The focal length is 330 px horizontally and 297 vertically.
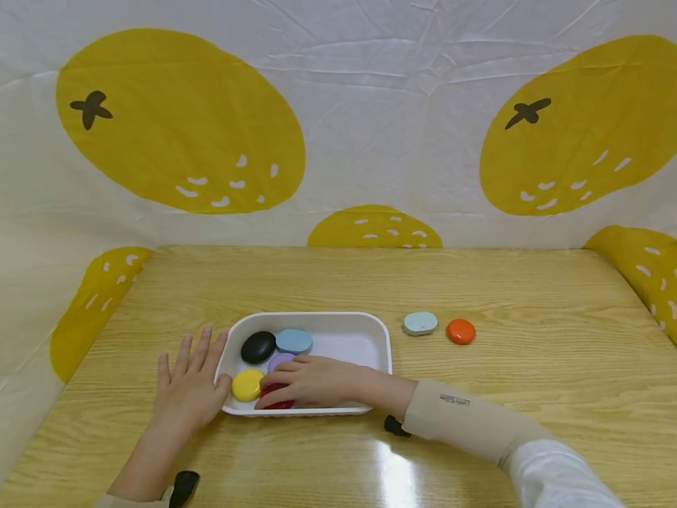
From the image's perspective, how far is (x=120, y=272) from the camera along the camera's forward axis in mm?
620

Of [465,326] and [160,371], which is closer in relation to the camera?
[160,371]

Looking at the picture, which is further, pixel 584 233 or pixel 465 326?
pixel 584 233

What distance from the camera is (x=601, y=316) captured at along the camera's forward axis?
22.77 inches

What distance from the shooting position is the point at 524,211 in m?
0.61

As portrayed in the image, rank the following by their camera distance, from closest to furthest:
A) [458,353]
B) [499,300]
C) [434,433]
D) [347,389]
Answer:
1. [434,433]
2. [347,389]
3. [458,353]
4. [499,300]

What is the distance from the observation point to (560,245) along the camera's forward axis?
701 millimetres

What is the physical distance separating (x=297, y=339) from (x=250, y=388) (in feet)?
0.34

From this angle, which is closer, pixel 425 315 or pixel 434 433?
pixel 434 433

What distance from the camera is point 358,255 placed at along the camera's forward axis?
0.72 metres

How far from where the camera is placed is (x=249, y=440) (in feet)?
1.52

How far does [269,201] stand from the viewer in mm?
634

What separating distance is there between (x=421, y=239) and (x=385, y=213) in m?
0.12

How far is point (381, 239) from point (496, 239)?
26.0cm

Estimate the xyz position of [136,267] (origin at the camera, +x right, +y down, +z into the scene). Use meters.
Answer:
(-0.387, 0.029, 0.678)

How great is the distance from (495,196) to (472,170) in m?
0.08

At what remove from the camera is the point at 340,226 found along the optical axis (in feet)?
2.23

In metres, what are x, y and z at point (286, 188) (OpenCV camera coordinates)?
(-0.093, -0.133, 0.607)

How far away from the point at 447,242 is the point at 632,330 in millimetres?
388

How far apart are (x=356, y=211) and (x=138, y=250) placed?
0.45 metres

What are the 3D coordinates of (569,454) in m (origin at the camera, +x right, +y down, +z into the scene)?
(0.214, 0.207, 0.284)

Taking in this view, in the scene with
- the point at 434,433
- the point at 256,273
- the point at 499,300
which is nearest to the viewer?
the point at 434,433

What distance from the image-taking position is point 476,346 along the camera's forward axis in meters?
0.55
